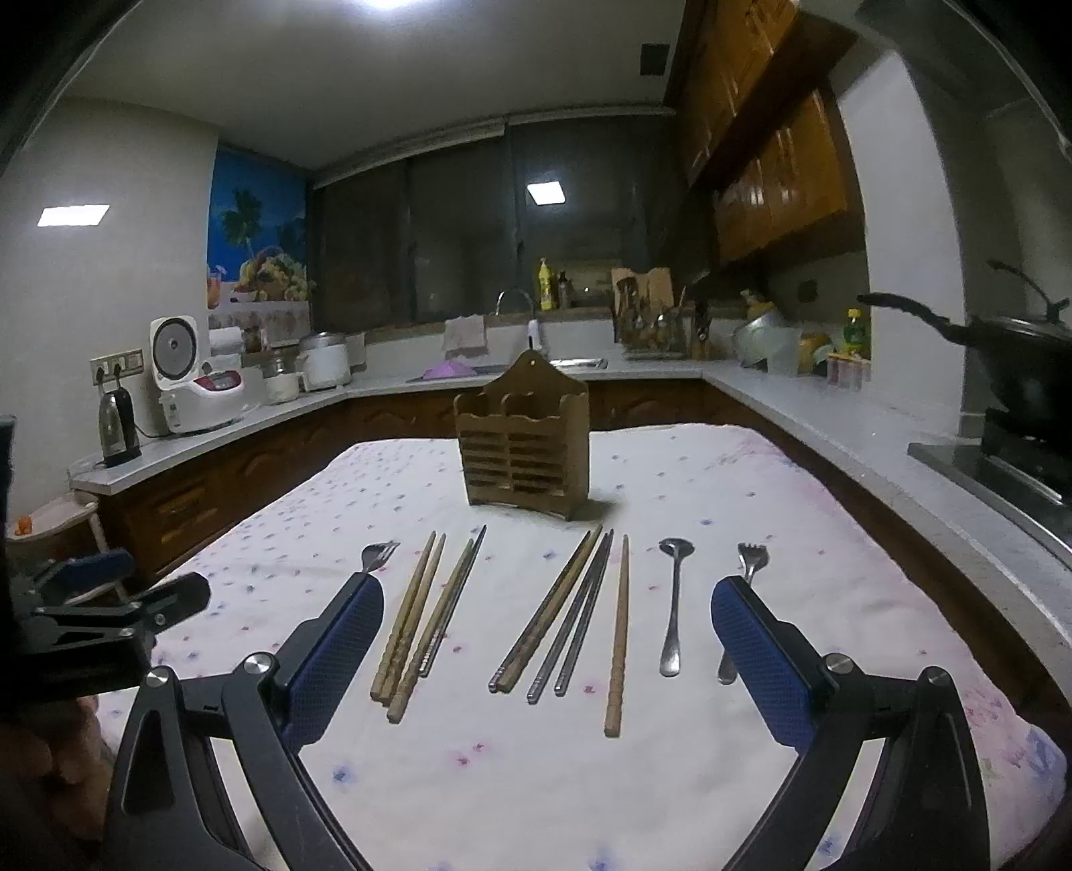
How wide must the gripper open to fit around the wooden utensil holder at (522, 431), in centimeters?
15.7 centimeters
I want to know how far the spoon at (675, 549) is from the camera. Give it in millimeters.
374 millimeters
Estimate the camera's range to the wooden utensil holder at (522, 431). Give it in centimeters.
45.1 centimeters
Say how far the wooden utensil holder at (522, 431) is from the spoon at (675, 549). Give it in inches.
8.0 inches
